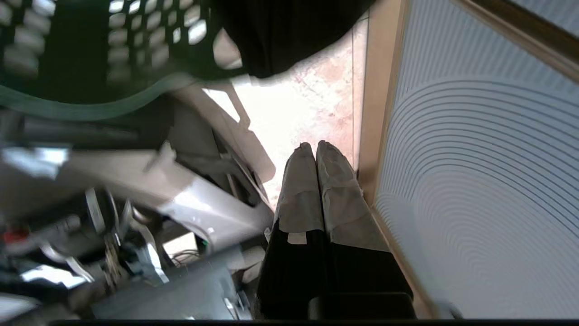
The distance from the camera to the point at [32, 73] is 24.5 centimetres.
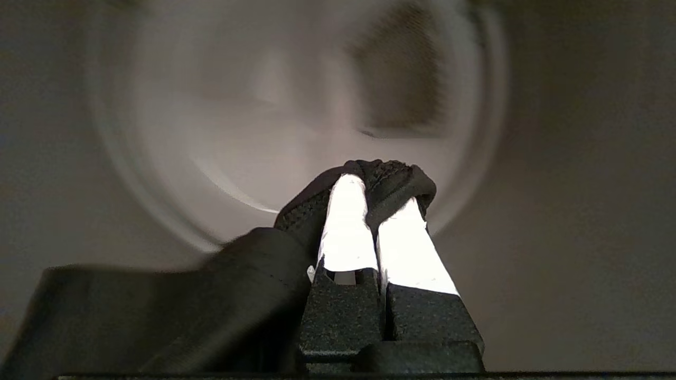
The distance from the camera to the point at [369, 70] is 49.4 centimetres.
